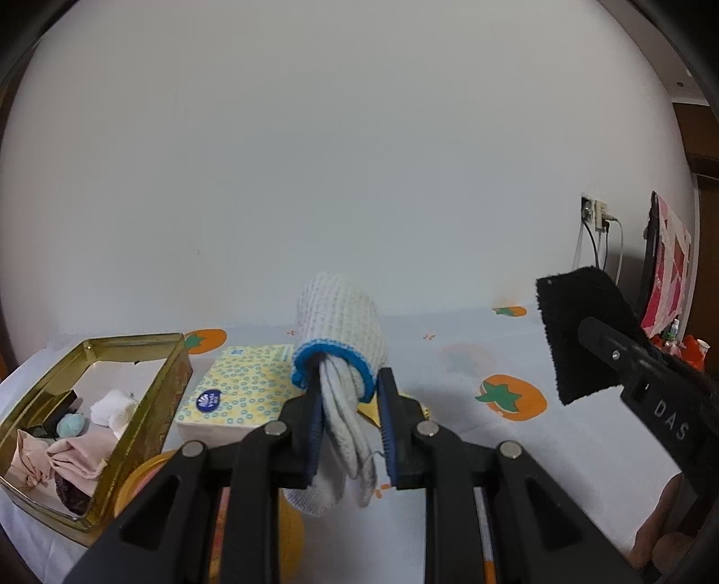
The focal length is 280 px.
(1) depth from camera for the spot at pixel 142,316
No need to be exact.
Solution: The camera is 40cm from the spot at pixel 142,316.
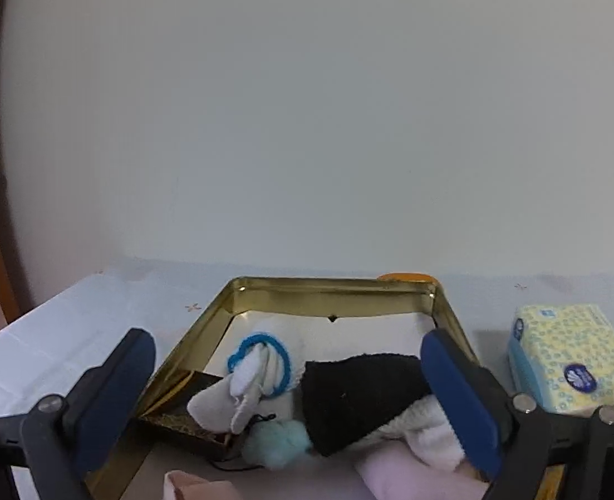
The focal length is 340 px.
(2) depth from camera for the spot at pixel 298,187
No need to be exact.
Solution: The camera is 42cm from the spot at pixel 298,187.
